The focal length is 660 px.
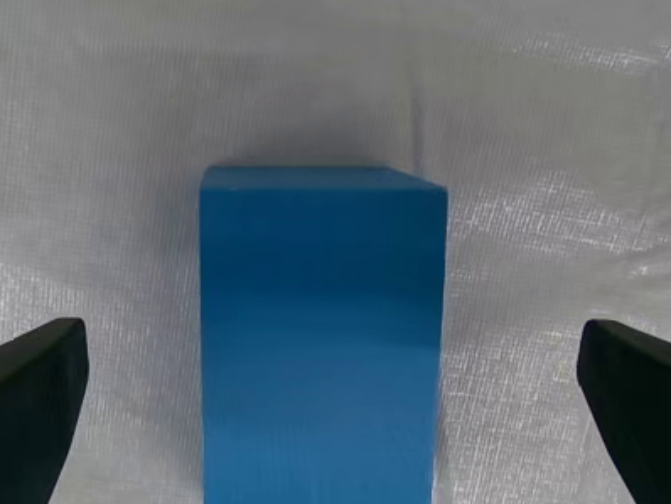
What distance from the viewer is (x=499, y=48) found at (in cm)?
14.1

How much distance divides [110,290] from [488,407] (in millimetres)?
91

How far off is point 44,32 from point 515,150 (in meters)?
0.10

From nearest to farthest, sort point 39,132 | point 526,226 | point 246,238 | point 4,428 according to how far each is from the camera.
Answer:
point 4,428
point 246,238
point 39,132
point 526,226

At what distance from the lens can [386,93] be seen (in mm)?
140

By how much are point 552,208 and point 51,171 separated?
10.8 cm

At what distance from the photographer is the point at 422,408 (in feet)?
0.38

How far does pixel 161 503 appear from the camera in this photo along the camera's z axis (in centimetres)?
15.1

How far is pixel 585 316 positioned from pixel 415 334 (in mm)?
64

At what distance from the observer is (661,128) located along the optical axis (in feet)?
0.50

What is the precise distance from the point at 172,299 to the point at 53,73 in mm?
53

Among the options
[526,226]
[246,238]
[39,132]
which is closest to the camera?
[246,238]

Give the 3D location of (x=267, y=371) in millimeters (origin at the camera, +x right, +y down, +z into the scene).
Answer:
(-11, 20, 109)

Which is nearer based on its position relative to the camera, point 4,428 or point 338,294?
point 4,428

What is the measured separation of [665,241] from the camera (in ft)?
0.52

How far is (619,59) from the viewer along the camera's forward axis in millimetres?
146

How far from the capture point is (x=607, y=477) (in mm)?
168

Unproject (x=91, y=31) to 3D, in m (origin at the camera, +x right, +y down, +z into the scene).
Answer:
(-0.049, -0.044, 0.127)

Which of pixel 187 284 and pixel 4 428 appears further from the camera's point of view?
pixel 187 284

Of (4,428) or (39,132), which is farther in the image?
(39,132)

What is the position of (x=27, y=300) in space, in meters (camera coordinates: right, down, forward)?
(-0.066, 0.011, 0.136)

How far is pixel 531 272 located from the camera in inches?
6.04

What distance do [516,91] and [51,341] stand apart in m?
0.11
